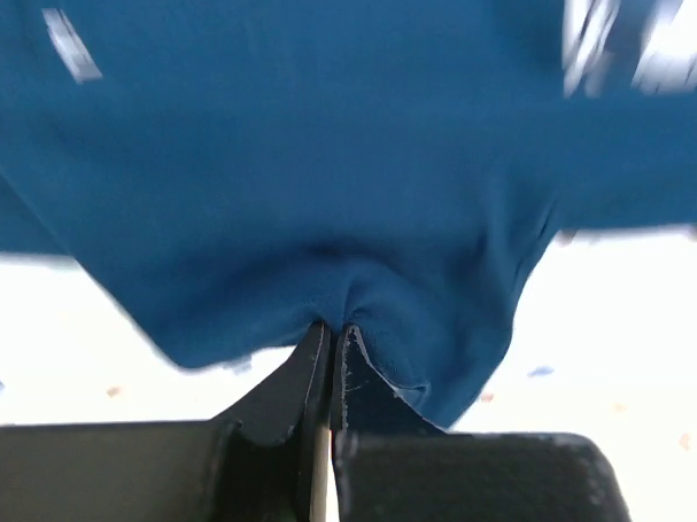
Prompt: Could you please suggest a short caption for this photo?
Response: Gripper pinching blue fabric

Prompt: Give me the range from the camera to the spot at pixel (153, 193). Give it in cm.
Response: 17.3 centimetres

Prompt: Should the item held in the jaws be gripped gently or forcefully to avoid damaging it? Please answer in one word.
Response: Gently

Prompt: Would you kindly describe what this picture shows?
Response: A dark two-fingered gripper is pinching a piece of blue fabric above a pale surface with small coloured marks.

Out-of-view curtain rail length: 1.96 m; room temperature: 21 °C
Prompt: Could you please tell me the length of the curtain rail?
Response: 1.96 m

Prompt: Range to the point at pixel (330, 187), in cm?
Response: 17.1 centimetres

